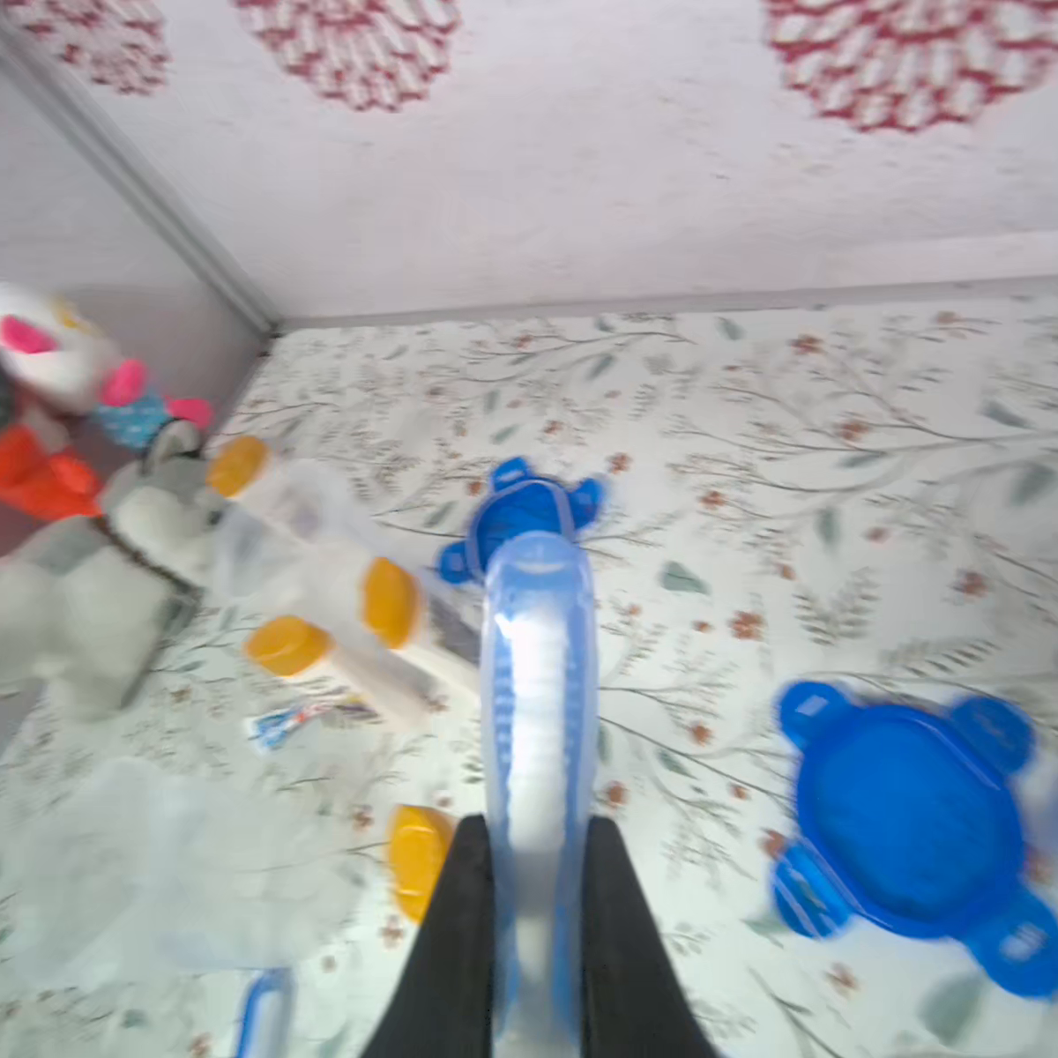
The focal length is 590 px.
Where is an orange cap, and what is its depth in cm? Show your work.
Position in the image: (288, 644)
Edges: (260, 666), (314, 625)
Apparent span = √((314 − 260)² + (666 − 625)²) = 68 px
Actual span ≈ 3.3 cm
Distance = focal length × actual span ÷ apparent span = 590 × 3.3 ÷ 68 = 28.6 cm
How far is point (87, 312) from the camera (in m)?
0.65
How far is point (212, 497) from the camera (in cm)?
51.8
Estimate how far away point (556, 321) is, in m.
0.53
